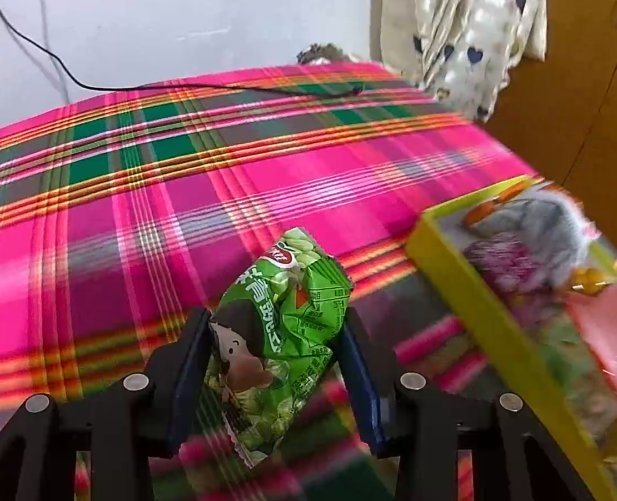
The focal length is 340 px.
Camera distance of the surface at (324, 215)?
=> roughly 0.233 m
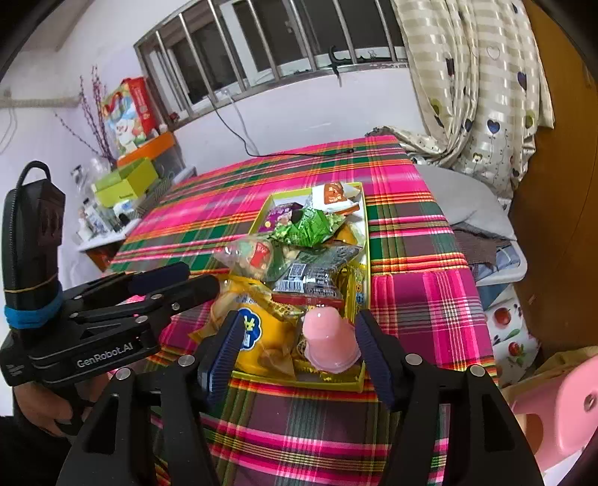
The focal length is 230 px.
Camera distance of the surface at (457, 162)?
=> roughly 0.643 m
